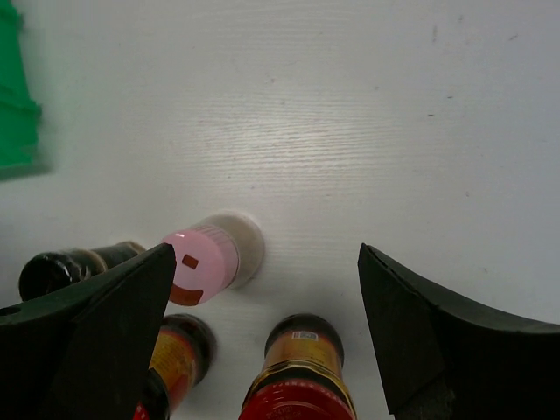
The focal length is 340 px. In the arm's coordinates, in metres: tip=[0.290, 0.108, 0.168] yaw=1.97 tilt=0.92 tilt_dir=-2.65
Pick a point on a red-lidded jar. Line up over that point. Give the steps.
Red-lidded jar: pixel (298, 385)
Where the gripper would land: (293, 238)
Error right in the image ≈ 0.013 m
Error up in the image ≈ -0.069 m
Image right, in the arm's axes = (cos(yaw), sin(yaw)) = (cos(1.97), sin(1.97)) = (-0.389, 0.921)
Image up, in the arm's axes = (-sin(yaw), cos(yaw)) = (-0.921, -0.389)
Move = error right × image right + error up × image up = 0.013 × (-0.389, 0.921) + (-0.069) × (-0.921, -0.389) = (0.058, 0.039) m
Target = tip + move = (0.290, 0.108) + (0.058, 0.039) = (0.348, 0.147) m
Length of the move = √(0.058² + 0.039²) = 0.070 m
Lined up before the move (within 0.02 m)? 0.070 ≥ 0.02, so no
